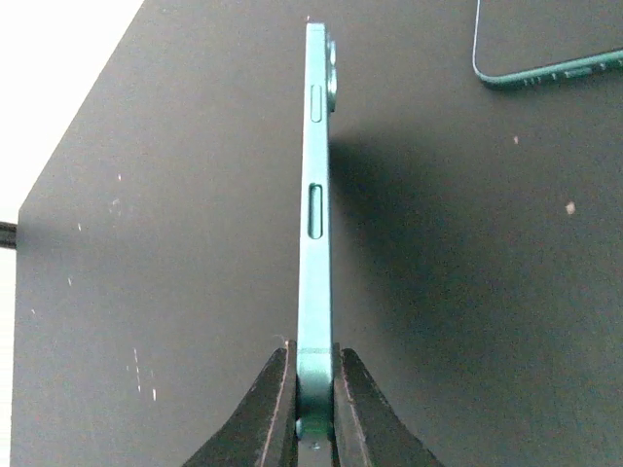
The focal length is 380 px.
<question>Looking from the camera, how much further away is the spot at pixel (x=65, y=98) than the spot at pixel (x=586, y=39)?</question>
<answer>The depth of the spot at pixel (x=65, y=98) exceeds that of the spot at pixel (x=586, y=39) by 330 mm.</answer>
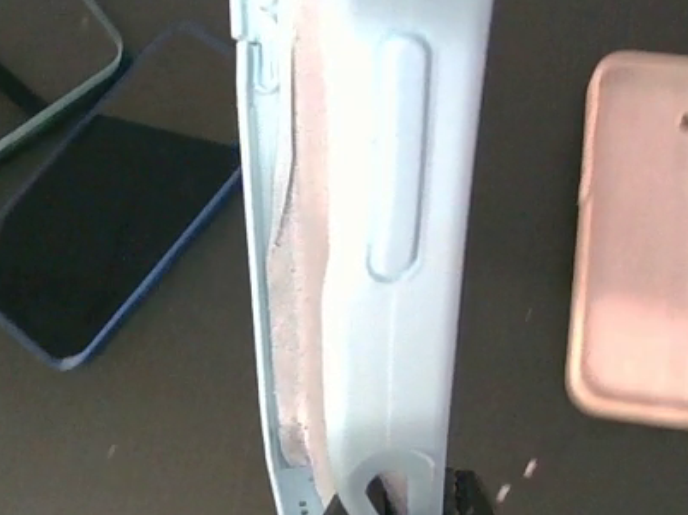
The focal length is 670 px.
<question>Looking from the camera, how much further away is the spot at pixel (x=214, y=0) than the spot at pixel (x=524, y=295)?</question>
<answer>The depth of the spot at pixel (x=214, y=0) exceeds that of the spot at pixel (x=524, y=295) by 48 mm.</answer>
